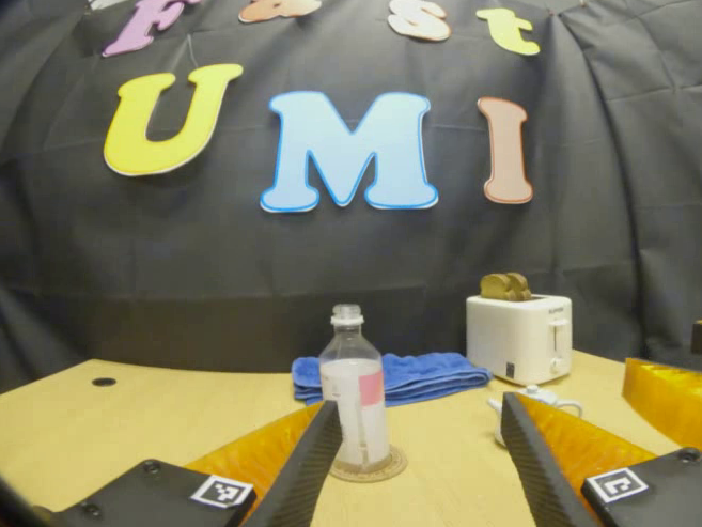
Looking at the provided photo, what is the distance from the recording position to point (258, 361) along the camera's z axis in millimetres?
686

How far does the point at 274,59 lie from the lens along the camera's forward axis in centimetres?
73.8

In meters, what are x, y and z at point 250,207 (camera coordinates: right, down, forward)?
(-0.219, -0.133, 0.706)

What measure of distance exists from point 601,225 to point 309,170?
2.490ft

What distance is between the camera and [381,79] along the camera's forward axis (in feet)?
2.423

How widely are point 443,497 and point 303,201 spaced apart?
25.12 inches

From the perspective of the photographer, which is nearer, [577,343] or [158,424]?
[158,424]

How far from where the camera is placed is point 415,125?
72.8 centimetres

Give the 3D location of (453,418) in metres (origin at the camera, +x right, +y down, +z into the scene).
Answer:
(0.143, 0.264, 0.443)

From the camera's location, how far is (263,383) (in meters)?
0.630

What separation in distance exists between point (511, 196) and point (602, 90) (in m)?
0.600

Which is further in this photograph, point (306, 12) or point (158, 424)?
point (306, 12)

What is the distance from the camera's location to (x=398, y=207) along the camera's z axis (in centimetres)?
71.3

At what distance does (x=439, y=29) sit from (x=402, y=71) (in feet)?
0.833

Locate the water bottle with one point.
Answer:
[355,388]

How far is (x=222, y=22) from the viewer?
0.748 m

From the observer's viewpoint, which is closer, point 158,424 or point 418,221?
point 158,424

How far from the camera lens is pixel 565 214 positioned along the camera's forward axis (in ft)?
2.375
